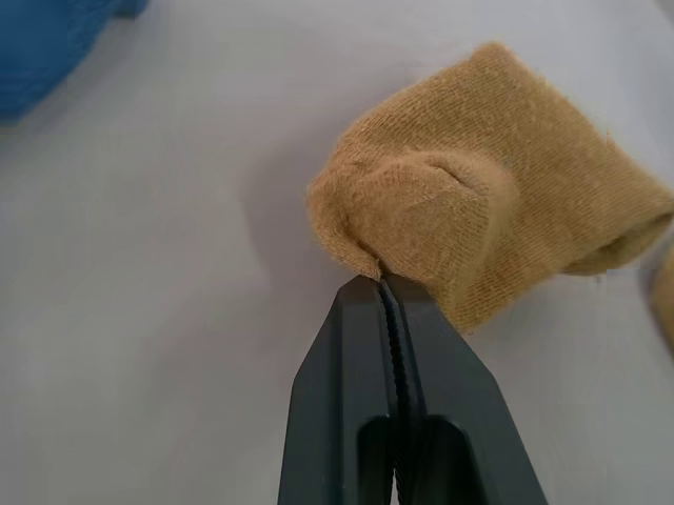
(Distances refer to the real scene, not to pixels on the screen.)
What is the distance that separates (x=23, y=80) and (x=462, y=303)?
0.402ft

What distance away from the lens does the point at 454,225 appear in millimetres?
93

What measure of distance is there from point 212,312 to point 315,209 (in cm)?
3.7

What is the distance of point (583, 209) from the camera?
12.1 centimetres

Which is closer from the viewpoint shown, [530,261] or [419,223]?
[419,223]

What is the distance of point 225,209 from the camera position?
118mm

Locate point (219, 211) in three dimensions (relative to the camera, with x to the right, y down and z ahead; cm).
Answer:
(-3.3, -1.2, 11.7)

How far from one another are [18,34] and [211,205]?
0.194ft

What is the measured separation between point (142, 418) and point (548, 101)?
0.140 metres

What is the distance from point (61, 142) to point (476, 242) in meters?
0.109

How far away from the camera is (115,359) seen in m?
0.094

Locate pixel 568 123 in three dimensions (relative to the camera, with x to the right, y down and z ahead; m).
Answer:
(0.070, -0.039, 0.125)

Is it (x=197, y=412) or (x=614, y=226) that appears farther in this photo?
(x=614, y=226)

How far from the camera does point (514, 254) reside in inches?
4.62

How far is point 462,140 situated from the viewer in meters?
0.119

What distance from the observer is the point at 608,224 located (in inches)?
4.77

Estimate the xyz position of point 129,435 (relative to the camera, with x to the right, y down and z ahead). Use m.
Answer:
(-0.044, 0.039, 0.088)

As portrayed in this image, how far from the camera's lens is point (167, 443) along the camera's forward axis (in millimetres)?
89

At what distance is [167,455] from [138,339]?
1.06 inches

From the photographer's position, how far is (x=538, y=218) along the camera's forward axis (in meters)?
0.121

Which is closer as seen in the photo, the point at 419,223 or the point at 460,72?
the point at 419,223
